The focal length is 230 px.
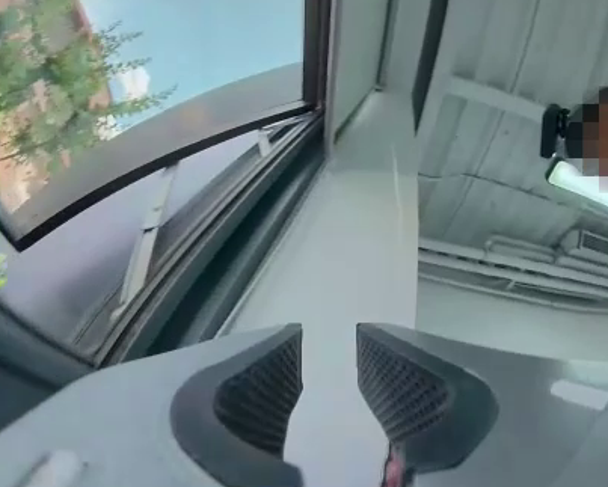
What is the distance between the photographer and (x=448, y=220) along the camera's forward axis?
1773 millimetres

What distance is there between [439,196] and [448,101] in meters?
0.769

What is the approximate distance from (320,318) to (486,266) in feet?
6.541

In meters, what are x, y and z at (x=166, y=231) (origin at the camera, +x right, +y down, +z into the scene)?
(-0.201, -0.014, 0.309)

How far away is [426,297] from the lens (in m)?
1.864

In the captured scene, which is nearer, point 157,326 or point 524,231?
point 157,326

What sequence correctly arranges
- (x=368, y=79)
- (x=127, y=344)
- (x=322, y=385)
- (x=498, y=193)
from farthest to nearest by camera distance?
(x=498, y=193) → (x=368, y=79) → (x=322, y=385) → (x=127, y=344)

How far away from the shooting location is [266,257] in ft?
1.114

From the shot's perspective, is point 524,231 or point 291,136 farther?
point 524,231

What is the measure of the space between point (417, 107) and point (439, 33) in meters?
0.451

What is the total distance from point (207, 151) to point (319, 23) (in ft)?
1.382

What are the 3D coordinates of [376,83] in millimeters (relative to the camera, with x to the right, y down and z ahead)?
(372, -831, 975)

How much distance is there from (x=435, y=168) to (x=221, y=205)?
1.714m

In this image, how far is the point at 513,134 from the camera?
1.078 m

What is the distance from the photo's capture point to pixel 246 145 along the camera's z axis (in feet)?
1.557

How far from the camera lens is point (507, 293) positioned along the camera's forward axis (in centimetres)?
164.2

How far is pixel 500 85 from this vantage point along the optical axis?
0.906 m

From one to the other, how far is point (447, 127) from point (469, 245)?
3.856 ft

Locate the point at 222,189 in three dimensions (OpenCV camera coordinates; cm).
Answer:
(-13.4, -8.7, 35.6)

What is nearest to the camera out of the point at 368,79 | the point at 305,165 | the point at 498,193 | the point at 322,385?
the point at 322,385

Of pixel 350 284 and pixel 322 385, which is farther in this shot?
pixel 350 284

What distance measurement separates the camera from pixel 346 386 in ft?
0.743

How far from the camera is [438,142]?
4.440 ft
